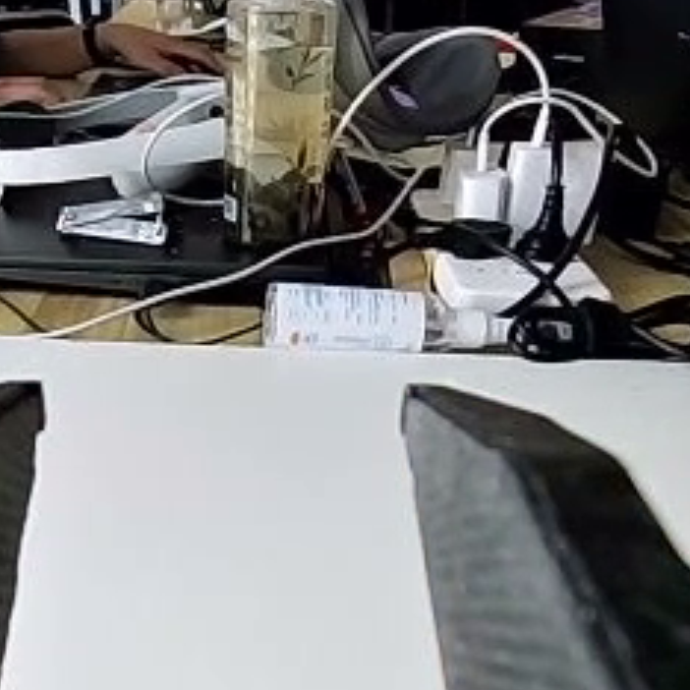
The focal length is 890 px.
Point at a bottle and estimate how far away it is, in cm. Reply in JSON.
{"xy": [278, 66], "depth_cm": 53.0}
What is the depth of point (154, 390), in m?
0.461
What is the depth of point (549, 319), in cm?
50.7
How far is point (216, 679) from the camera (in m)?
0.289
